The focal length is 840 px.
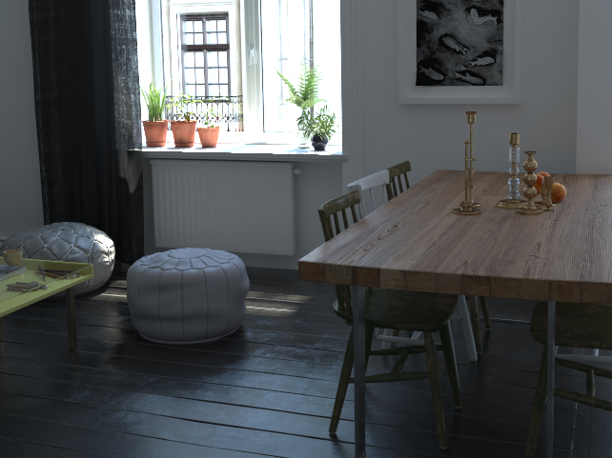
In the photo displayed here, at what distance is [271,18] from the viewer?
554 centimetres

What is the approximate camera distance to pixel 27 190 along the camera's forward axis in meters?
5.89

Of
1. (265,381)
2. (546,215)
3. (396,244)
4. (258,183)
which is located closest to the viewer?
(396,244)

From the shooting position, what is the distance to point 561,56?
14.8 ft

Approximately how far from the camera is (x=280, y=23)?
552 cm

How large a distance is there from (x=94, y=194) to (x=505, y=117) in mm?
2700

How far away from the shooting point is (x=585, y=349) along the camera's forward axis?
12.7ft

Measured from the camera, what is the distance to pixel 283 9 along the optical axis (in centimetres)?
550

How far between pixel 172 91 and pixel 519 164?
253 cm

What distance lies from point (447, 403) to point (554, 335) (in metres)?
0.89

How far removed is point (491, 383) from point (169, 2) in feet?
11.8

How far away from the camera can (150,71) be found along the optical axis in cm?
588

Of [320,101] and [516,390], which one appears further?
[320,101]

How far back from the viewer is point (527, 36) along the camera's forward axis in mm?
4547

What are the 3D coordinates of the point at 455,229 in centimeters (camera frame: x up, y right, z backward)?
(0, 54, -307)

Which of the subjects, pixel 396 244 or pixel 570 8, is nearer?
pixel 396 244

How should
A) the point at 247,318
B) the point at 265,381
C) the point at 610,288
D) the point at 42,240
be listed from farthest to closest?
1. the point at 42,240
2. the point at 247,318
3. the point at 265,381
4. the point at 610,288

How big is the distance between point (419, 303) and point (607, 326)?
0.65m

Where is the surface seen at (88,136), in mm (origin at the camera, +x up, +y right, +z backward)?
(609, -1433, -5482)

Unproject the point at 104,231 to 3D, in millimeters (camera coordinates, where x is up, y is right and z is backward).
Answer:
(-16, -1325, -5527)

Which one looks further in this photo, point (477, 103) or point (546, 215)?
point (477, 103)

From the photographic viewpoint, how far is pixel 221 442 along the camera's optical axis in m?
3.05

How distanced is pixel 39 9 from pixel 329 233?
342cm
